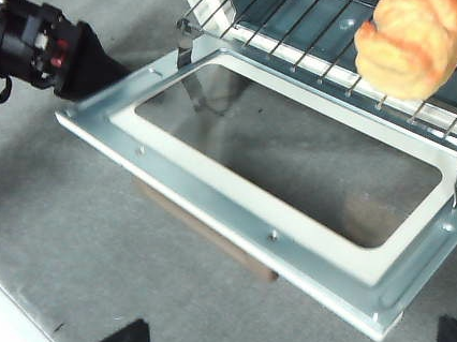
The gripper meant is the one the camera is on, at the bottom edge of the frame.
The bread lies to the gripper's right.
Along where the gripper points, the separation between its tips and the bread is 0.192 meters.
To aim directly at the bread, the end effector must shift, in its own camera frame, up.
